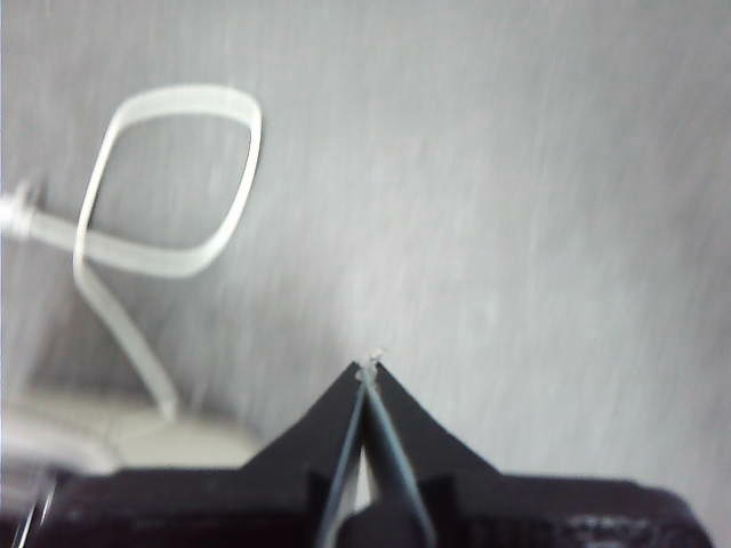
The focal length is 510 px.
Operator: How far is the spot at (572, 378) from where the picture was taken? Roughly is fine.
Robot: 15 inches.
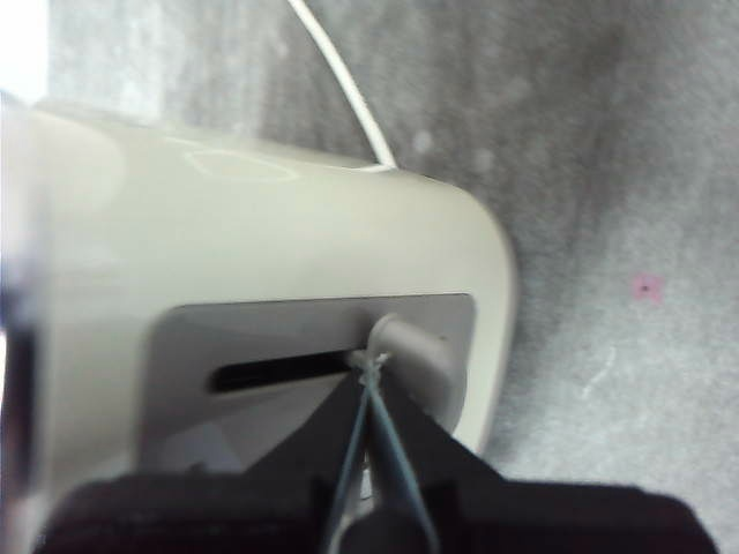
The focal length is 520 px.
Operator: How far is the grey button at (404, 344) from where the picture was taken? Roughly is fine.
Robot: 5 inches.
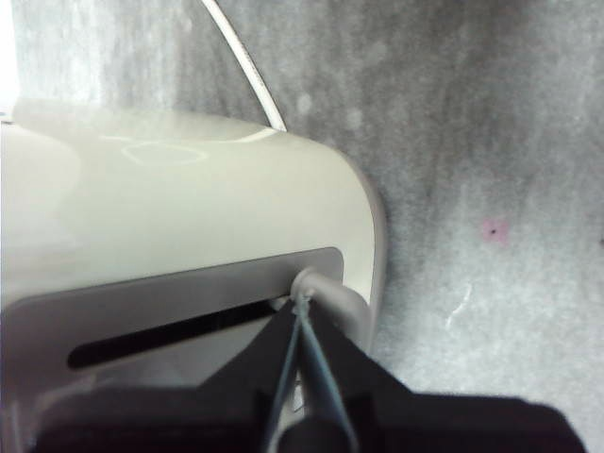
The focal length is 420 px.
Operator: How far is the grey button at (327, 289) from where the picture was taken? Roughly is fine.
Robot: 5 inches.
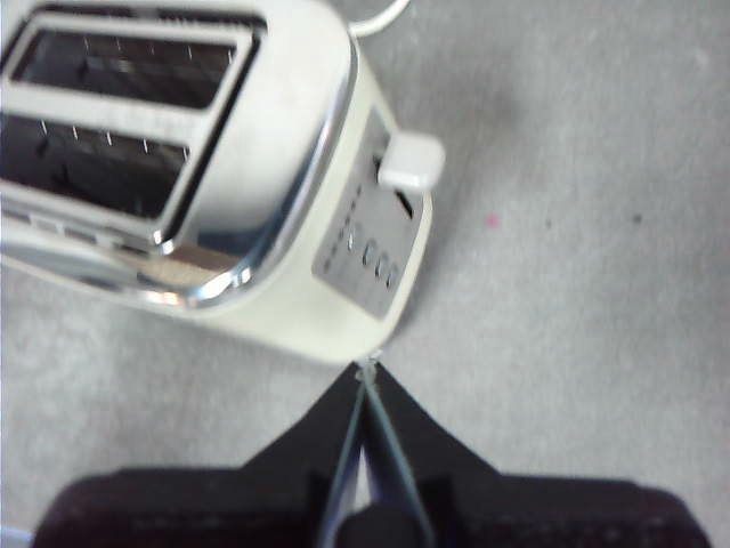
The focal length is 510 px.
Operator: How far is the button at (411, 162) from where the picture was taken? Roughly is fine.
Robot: 9 inches.
